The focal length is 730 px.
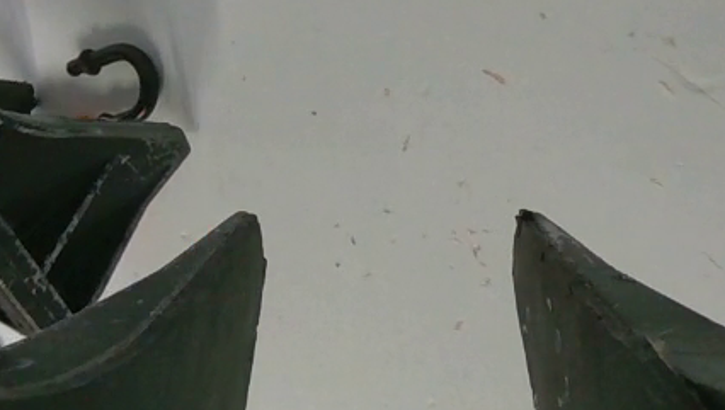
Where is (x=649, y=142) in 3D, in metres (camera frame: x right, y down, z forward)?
(0.077, -0.017, 0.194)

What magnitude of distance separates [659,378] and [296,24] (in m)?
0.189

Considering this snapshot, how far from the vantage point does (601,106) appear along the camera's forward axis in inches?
7.74

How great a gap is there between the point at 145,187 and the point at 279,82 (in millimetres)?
58

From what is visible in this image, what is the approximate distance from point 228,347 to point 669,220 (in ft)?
0.434

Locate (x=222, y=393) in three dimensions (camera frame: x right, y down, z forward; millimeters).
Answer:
(-21, 29, 115)

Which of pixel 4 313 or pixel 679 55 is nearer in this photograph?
pixel 679 55

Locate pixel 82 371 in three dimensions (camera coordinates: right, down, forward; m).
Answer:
(-0.027, 0.016, 0.074)

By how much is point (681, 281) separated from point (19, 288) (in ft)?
0.591

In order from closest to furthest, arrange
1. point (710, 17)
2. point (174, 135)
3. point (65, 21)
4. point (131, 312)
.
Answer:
point (131, 312) < point (710, 17) < point (174, 135) < point (65, 21)

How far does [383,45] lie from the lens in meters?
0.224

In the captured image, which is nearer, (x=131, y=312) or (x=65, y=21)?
(x=131, y=312)

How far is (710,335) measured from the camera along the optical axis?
8.6 centimetres

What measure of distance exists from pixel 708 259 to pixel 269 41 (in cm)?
15.1

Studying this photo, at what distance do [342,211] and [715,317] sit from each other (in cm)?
11.9

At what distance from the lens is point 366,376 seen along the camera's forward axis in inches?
10.59

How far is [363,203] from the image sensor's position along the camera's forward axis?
0.246 m

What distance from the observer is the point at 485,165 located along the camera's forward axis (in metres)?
0.219

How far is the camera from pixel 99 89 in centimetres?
29.2

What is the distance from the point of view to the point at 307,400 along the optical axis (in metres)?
0.287

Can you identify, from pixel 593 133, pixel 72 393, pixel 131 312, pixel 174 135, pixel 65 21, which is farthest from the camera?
pixel 65 21

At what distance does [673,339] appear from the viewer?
0.083 metres

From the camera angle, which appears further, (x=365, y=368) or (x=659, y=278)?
(x=365, y=368)
